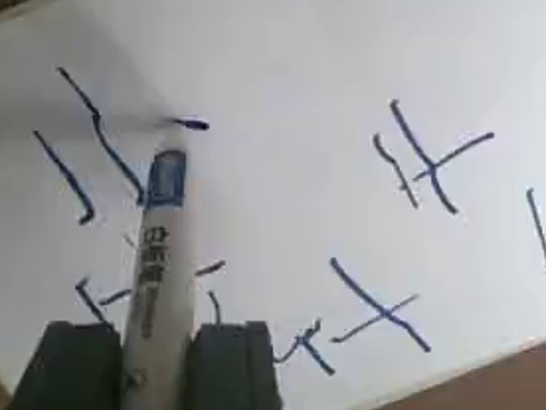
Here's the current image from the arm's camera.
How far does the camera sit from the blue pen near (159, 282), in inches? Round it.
Approximately 6 in
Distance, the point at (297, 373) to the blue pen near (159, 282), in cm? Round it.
Approximately 18 cm
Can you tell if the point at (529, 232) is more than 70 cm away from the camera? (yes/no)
No
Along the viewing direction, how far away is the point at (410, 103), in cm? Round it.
Approximately 27 cm
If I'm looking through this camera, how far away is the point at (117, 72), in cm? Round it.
Approximately 24 cm
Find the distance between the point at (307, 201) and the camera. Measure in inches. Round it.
Approximately 11 in
